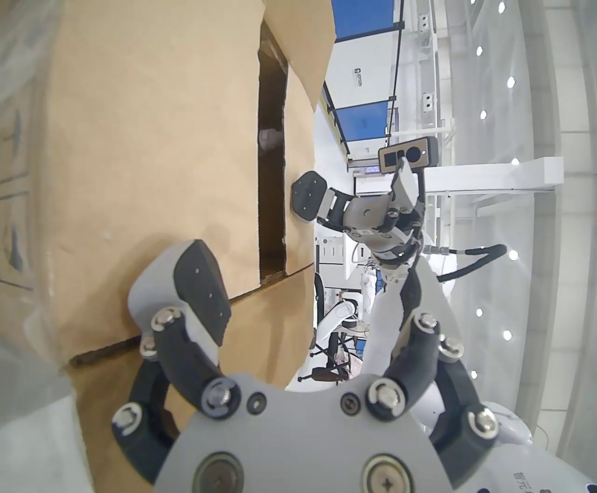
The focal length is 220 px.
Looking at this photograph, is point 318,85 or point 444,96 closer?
point 318,85

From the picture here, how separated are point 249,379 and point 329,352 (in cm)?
292.5

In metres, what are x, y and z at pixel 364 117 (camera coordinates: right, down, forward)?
(1.068, -2.307, 3.932)

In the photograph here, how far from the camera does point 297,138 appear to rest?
0.876 ft

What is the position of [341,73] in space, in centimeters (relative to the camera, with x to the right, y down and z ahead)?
(49.4, -233.4, 291.9)

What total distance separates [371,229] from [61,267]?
23.0 centimetres

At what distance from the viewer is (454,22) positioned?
4338 mm

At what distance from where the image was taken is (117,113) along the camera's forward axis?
0.267ft

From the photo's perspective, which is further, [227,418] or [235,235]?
[235,235]

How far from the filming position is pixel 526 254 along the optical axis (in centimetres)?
443.8

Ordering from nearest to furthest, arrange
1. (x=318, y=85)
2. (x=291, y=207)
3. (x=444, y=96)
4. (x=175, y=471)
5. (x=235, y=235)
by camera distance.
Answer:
1. (x=175, y=471)
2. (x=235, y=235)
3. (x=291, y=207)
4. (x=318, y=85)
5. (x=444, y=96)

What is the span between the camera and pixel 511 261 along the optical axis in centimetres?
480.7

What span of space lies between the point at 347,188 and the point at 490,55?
399.1cm

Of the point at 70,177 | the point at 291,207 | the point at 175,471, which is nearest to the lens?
the point at 175,471

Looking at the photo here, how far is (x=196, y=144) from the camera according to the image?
119 mm

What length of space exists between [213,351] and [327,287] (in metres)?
3.31

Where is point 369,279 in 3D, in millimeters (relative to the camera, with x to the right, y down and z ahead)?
(545, 278, 1880)

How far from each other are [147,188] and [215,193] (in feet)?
0.14

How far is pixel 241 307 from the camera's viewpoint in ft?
0.54

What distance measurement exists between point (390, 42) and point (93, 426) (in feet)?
11.25

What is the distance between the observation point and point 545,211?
399.9 cm

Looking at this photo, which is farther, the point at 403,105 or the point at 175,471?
the point at 403,105

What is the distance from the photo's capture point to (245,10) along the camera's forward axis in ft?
0.49
